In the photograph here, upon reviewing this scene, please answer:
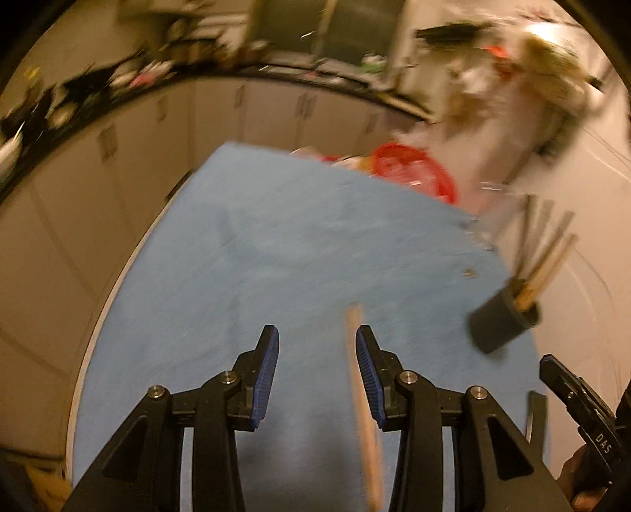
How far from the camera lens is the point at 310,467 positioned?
0.163 metres

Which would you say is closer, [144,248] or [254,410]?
[254,410]

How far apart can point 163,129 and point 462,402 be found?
1465 millimetres

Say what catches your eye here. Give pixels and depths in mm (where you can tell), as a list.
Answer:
- blue cloth (276, 252): 306 mm
- single wooden chopstick (364, 410)
- red basket (418, 169): 697 mm
- dark utensil cup (503, 323): 245 mm

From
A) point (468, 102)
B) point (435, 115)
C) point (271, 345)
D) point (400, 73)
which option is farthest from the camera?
point (400, 73)

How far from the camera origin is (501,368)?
0.276 meters

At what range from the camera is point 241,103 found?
1124 mm

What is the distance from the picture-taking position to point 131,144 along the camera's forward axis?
73.7 cm

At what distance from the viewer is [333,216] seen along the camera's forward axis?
384 millimetres

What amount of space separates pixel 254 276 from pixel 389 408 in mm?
234

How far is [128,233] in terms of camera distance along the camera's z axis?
0.947 meters

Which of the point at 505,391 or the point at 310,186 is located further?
the point at 310,186

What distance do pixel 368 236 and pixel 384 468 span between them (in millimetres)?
320

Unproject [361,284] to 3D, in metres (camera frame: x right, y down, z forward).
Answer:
(0.060, 0.018, 0.309)

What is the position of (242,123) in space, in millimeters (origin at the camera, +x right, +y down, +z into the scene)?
(-444, -899, 1232)

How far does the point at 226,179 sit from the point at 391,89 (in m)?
1.699

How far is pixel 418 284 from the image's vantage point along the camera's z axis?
0.337 metres

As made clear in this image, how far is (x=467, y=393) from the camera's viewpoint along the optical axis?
63 millimetres
